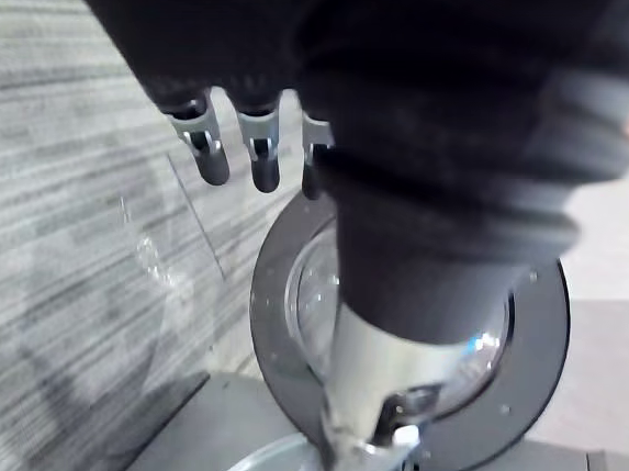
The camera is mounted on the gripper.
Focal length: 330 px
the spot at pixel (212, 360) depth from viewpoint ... 28 inches.
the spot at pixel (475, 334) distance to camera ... 3 inches.
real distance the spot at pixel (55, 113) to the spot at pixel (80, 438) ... 19 inches.
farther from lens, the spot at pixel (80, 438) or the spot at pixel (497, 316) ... The spot at pixel (80, 438).
